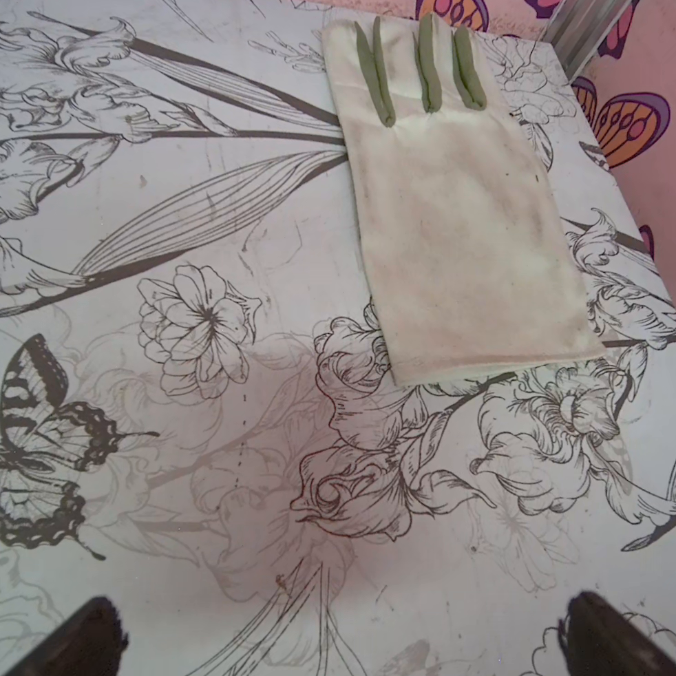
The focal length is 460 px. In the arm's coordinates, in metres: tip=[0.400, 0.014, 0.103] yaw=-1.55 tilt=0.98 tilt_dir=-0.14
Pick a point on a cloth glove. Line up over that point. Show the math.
Cloth glove: at (475, 282)
Going straight down, the gripper lands at: (289, 627)
Gap right in the picture: about 0.093 m
Gap up in the picture: about 0.160 m
Picture right, in the arm's axes = (cos(yaw), sin(yaw)) = (cos(-1.55), sin(-1.55)) = (0.021, -1.000)
Picture up, in the arm's axes = (-sin(yaw), cos(yaw)) = (1.000, 0.021)
Move = gap right * picture right + gap up * picture up = 0.093 * (0.021, -1.000) + 0.160 * (1.000, 0.021) = (0.162, -0.090) m
Target = tip + move = (0.400, 0.014) + (0.162, -0.090) = (0.562, -0.076) m
Length of the move = sqrt(0.162^2 + (-0.090)^2) = 0.185 m
Lined up before moving (within 0.02 m)? 0.185 >= 0.02, so no
